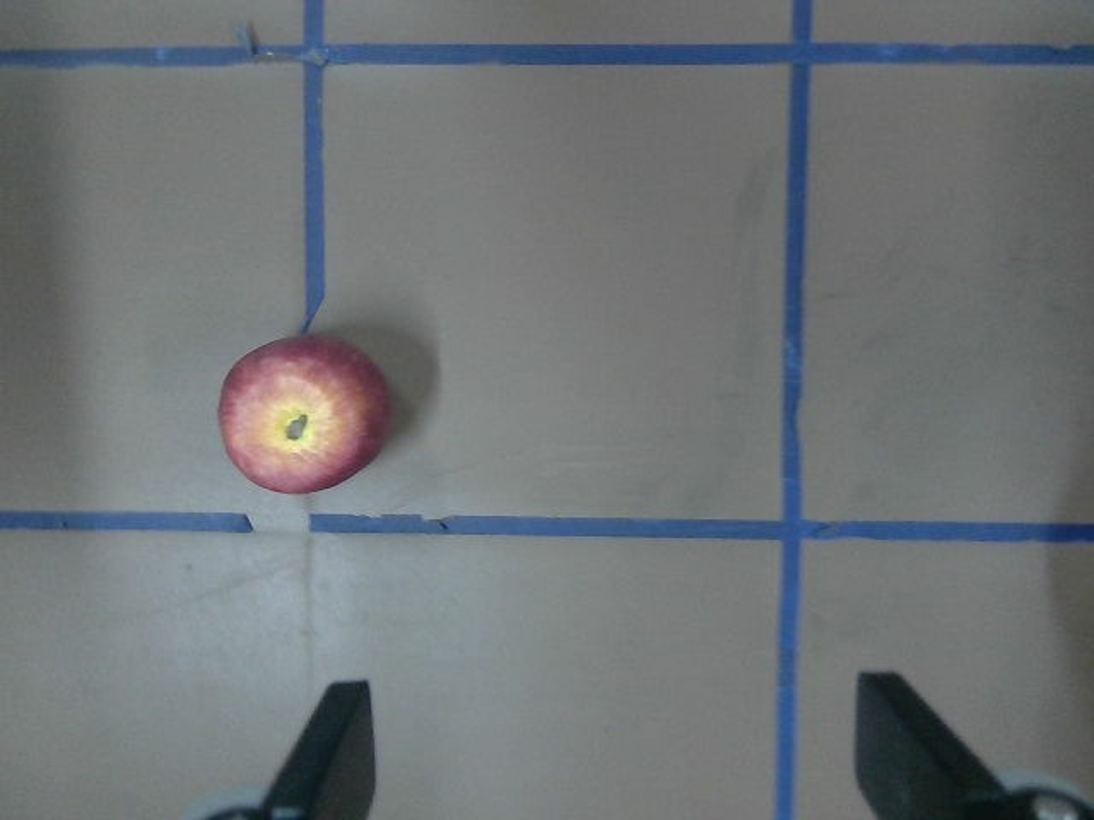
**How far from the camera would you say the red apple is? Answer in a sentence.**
The red apple has a depth from the camera of 35.7 cm.

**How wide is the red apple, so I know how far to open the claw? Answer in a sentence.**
To grasp the red apple, the gripper must open about 7.5 cm.

